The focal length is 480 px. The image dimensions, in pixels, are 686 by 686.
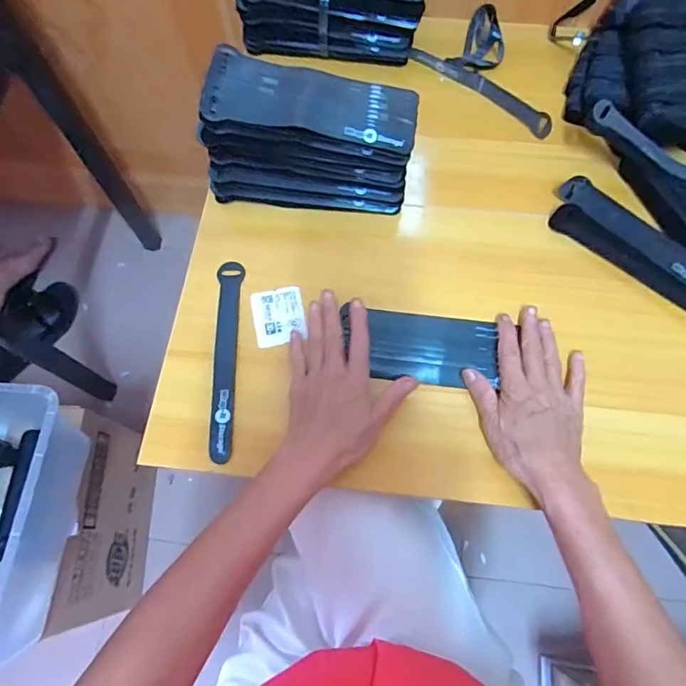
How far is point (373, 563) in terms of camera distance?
0.410 metres

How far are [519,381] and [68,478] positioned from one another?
21.99 inches

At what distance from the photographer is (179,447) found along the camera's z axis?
41.9cm

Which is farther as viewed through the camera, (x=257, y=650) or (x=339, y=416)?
(x=257, y=650)

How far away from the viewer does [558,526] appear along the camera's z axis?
1.167 ft

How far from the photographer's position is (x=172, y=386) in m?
0.438

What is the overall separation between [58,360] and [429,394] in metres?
0.886

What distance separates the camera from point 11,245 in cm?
100.4

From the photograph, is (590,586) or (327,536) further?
(327,536)

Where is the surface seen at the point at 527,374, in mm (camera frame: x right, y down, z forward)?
(164, 28, 425)

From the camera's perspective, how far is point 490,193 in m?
0.556

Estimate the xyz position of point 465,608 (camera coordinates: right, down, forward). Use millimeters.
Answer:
(110, 239, 430)

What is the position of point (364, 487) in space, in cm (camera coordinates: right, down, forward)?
(1.9, 12.6, 41.7)

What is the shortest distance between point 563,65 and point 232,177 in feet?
1.421

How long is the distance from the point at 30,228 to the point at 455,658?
1.111 metres

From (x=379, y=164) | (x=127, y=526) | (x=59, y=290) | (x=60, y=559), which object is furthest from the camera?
(x=59, y=290)

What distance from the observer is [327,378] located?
422 mm

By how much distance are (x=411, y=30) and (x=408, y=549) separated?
0.555 m

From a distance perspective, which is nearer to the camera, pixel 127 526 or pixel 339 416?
pixel 339 416

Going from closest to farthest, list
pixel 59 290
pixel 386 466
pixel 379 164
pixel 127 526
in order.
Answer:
pixel 386 466
pixel 379 164
pixel 127 526
pixel 59 290

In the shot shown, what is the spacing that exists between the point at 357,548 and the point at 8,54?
753mm

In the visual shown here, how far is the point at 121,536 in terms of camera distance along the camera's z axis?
0.764 meters

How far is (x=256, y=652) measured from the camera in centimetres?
45.4
